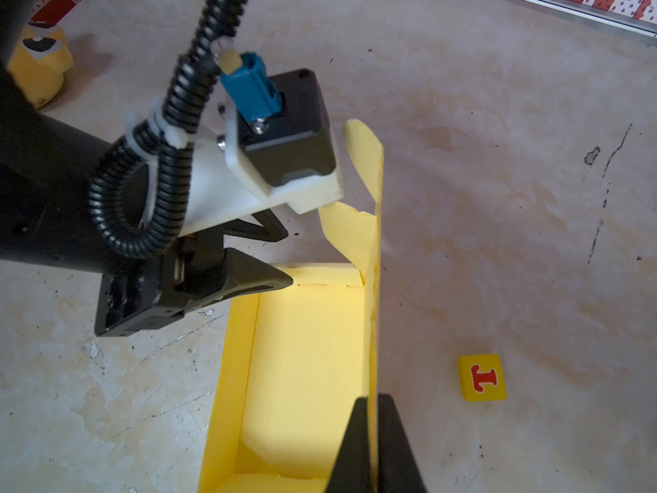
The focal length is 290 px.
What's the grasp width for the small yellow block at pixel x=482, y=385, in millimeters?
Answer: 31 millimeters
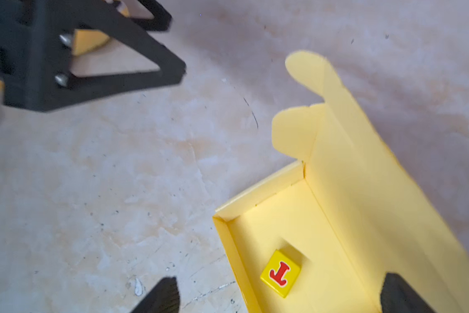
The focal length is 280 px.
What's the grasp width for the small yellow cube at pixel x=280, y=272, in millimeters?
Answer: 30 millimeters
